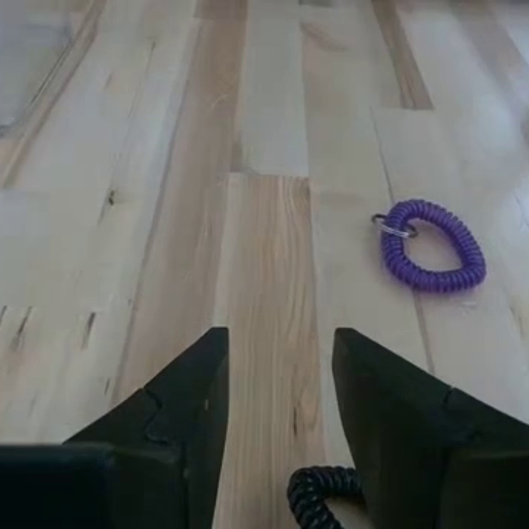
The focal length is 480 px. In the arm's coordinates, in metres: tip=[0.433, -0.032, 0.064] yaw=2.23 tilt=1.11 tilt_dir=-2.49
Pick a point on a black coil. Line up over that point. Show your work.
Black coil: pixel (325, 492)
Spot straight below the gripper: (270, 469)
Gap right in the picture ≈ 0.016 m
Gap up in the picture ≈ -0.010 m
Picture right, in the arm's axes = (cos(yaw), sin(yaw)) = (cos(2.23), sin(2.23)) = (-0.612, 0.790)
Picture up, in the arm's axes = (-sin(yaw), cos(yaw)) = (-0.790, -0.612)
Move = gap right × picture right + gap up × picture up = 0.016 × (-0.612, 0.790) + (-0.010) × (-0.790, -0.612) = (-0.002, 0.019) m
Target = tip + move = (0.433, -0.032) + (-0.002, 0.019) = (0.431, -0.013) m
Length of the move = √((-0.002)² + 0.019²) = 0.019 m
Lined up before the move (within 0.02 m)? 0.019 < 0.02, so yes
